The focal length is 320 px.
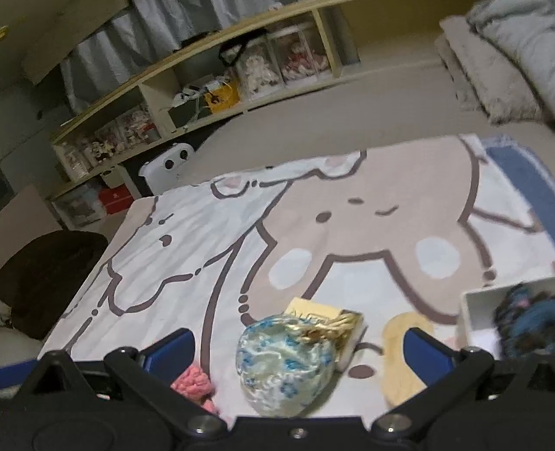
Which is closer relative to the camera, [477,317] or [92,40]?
[477,317]

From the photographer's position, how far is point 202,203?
23.16 inches

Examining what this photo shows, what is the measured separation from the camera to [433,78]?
77.0cm

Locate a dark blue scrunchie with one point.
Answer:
(538, 332)

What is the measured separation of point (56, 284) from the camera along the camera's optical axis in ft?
3.11

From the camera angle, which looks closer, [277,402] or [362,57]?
[277,402]

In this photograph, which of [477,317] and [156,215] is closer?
[477,317]

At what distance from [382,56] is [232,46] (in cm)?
55.0

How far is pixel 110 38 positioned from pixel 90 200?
856 millimetres

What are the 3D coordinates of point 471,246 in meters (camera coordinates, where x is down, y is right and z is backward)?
(0.019, 0.202, -0.294)

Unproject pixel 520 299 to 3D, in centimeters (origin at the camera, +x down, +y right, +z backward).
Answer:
(4.8, 16.7, -17.3)

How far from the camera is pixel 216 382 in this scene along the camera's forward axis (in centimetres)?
28.2

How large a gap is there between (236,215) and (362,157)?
0.23 m

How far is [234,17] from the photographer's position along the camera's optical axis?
112.6 cm

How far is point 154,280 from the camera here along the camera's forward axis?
45.2 centimetres

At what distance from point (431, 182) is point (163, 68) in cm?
102.1

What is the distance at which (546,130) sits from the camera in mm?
445

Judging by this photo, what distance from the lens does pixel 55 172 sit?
65.94 inches
